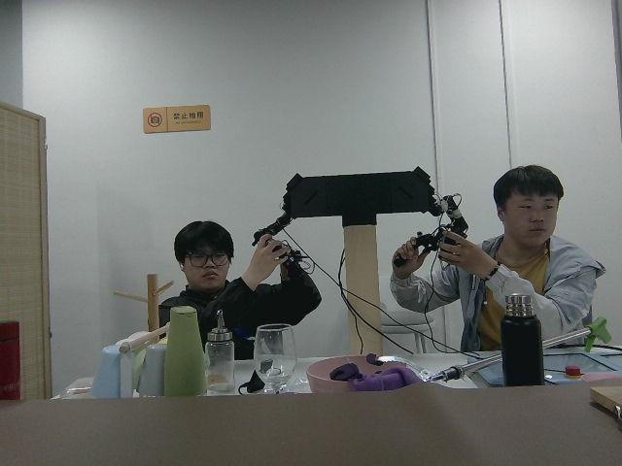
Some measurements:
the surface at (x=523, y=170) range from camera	1.4 m
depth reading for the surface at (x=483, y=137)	2.6 m
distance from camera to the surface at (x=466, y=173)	2.6 m
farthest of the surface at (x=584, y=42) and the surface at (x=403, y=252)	the surface at (x=584, y=42)
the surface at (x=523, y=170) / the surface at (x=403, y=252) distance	0.5 m
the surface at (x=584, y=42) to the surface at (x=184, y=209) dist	2.5 m
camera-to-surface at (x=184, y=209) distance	2.6 m
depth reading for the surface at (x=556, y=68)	2.6 m
